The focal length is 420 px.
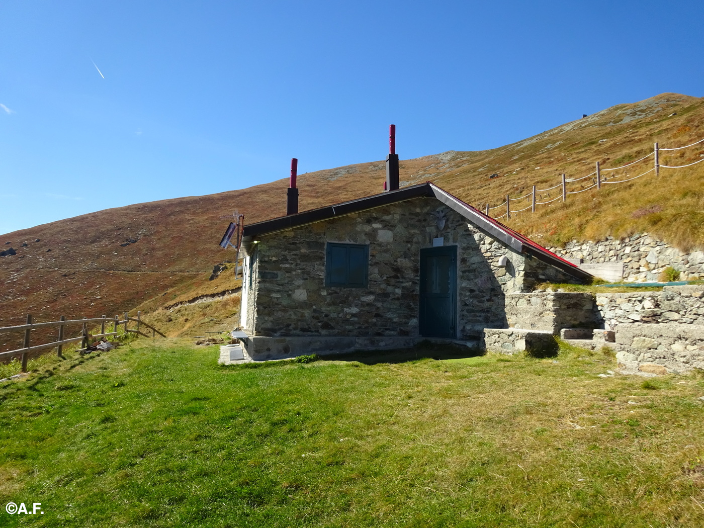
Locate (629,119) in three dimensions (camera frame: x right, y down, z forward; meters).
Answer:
(39.39, -20.42, 60.00)

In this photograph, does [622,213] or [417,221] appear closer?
[417,221]

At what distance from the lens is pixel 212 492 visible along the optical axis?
3928 millimetres

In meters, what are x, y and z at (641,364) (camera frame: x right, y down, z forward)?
(4.82, 1.67, 7.05)

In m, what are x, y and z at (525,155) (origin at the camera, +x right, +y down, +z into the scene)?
(25.16, -15.74, 61.47)

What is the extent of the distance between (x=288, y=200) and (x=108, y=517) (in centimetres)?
1130

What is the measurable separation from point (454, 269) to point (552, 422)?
23.1ft

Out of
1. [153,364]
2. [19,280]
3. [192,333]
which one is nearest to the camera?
[153,364]

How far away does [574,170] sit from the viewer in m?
35.3

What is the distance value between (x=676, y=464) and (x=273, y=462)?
3.70 metres

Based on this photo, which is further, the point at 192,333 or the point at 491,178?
the point at 491,178

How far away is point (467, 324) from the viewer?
11172mm

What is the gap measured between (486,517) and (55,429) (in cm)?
581

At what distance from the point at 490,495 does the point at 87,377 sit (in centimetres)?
888

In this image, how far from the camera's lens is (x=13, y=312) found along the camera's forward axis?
128 feet

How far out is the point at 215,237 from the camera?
55.8 metres

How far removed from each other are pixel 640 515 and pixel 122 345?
1611 cm

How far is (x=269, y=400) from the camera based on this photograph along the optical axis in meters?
6.66

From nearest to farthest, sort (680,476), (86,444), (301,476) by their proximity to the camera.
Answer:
1. (680,476)
2. (301,476)
3. (86,444)

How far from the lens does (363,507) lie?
11.8 ft

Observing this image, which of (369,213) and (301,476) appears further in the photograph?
(369,213)

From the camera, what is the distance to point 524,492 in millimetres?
3537

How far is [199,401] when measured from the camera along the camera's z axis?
22.4 ft
